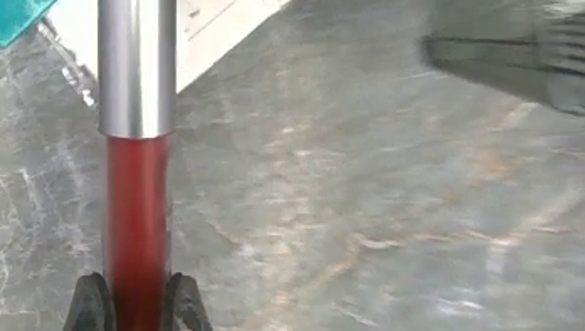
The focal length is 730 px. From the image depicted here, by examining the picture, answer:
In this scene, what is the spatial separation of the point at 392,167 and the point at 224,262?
2.31 inches

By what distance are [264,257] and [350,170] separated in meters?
0.04

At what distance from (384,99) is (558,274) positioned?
8.6 cm

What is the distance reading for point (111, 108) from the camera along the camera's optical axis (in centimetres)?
12.2

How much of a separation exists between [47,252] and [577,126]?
167 mm

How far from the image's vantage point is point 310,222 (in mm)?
227

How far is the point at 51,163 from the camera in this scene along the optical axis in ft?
0.66

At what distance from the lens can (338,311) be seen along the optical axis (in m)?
0.24

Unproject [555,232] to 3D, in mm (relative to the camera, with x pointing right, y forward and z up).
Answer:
(82, 251, -22)

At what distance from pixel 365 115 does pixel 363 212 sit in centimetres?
3.0

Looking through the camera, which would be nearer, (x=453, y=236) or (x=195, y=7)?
(x=195, y=7)

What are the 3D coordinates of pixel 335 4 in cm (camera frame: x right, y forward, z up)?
(1.1, 21.5, 4.6)

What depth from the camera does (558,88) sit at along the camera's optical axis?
13.9 cm

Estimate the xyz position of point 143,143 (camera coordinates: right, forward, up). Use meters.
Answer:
(-0.026, 0.124, 0.004)

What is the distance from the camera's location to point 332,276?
0.23 metres

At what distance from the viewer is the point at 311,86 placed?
0.22m

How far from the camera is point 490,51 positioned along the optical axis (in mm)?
160

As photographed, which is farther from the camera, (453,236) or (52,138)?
(453,236)

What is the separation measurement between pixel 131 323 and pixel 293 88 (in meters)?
0.11

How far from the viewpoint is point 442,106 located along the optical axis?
0.23 meters
